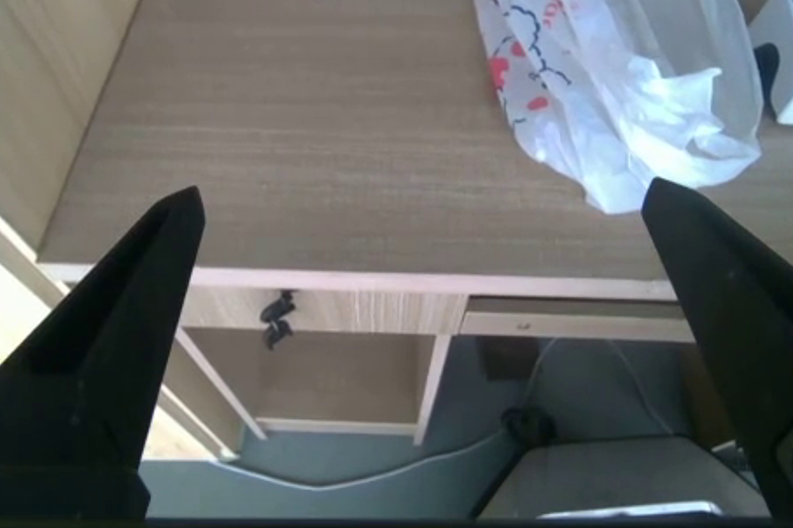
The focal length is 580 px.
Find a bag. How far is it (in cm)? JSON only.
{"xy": [613, 60], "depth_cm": 34.1}
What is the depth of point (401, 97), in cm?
48.5
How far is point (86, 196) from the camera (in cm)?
42.6
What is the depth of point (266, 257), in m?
0.399
